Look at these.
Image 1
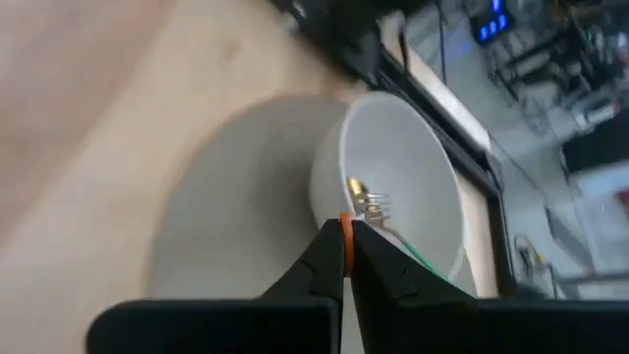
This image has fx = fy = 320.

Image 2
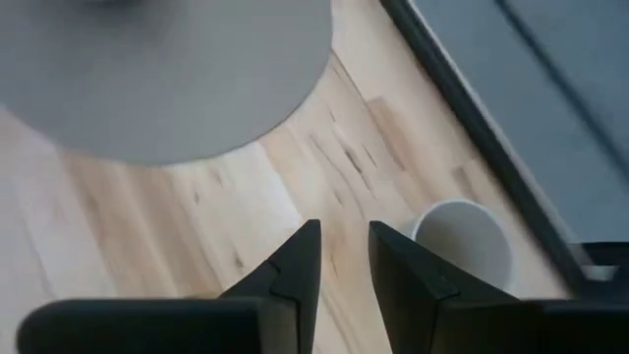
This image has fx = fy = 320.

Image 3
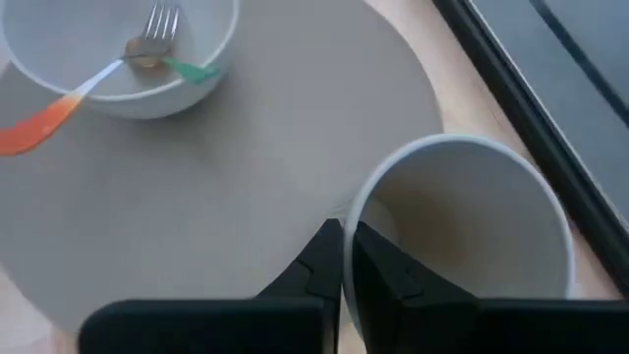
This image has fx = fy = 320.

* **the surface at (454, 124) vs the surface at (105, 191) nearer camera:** the surface at (105, 191)
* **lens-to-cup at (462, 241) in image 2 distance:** 26.7 cm
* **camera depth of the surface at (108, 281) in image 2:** 28.0 cm
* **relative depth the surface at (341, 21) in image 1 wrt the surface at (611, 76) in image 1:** -388.4 cm
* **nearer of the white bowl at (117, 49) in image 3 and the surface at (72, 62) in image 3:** the surface at (72, 62) in image 3
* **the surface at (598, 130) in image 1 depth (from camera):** 451.8 cm
